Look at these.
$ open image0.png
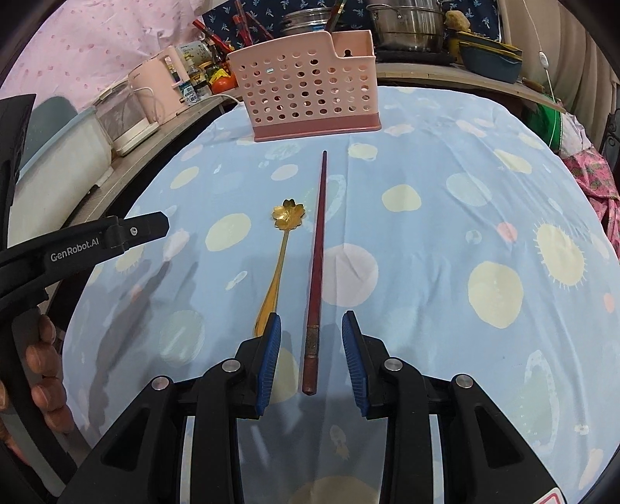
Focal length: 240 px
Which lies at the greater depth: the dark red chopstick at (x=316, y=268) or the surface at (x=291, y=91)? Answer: surface at (x=291, y=91)
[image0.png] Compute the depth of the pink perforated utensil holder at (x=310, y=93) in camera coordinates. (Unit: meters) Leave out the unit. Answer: 0.250
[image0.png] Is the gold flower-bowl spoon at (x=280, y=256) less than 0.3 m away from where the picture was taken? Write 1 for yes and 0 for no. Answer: 1
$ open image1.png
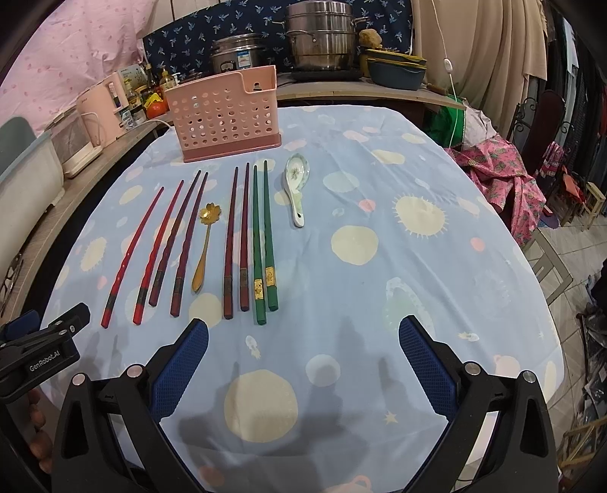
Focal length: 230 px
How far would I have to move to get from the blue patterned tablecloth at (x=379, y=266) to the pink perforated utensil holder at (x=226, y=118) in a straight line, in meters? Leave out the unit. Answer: 0.324
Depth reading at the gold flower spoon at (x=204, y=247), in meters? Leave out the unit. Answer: 0.235
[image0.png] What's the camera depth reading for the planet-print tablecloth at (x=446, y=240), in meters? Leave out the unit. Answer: 0.153
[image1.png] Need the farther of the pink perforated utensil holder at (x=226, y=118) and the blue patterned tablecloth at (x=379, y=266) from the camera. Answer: pink perforated utensil holder
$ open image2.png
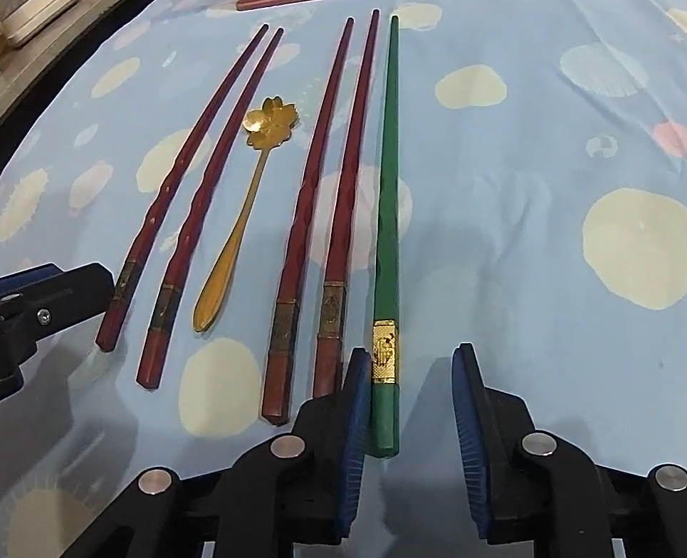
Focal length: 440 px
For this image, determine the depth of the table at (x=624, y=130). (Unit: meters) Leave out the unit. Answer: 0.147
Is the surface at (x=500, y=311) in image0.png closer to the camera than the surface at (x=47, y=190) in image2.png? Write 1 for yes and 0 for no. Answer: 1
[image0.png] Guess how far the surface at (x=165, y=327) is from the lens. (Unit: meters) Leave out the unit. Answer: 0.162
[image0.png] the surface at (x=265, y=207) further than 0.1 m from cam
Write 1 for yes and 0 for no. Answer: 1
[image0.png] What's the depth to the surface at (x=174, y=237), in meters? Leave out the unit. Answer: 0.226
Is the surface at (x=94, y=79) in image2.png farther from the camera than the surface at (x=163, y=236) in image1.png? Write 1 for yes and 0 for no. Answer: 1
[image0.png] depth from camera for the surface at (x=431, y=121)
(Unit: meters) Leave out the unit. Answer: 0.268
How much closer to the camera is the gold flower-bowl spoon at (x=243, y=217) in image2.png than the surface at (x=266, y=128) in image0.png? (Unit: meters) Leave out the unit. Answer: 0.123
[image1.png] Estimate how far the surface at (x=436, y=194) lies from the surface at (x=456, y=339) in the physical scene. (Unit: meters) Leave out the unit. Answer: 0.194
